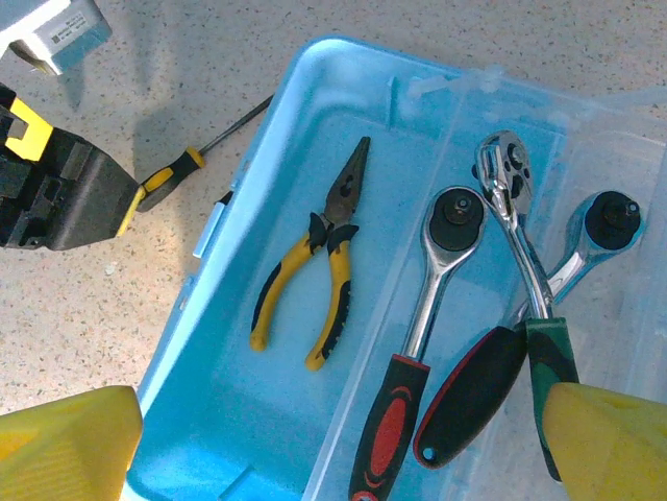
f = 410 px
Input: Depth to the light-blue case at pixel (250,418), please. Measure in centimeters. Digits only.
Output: 25.8
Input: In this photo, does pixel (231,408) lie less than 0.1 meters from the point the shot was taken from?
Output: No
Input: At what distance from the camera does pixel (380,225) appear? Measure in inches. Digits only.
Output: 10.9
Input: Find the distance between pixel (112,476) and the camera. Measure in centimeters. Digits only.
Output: 8.3
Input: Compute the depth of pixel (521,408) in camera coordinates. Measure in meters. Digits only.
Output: 0.249
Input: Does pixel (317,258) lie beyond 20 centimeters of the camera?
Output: Yes
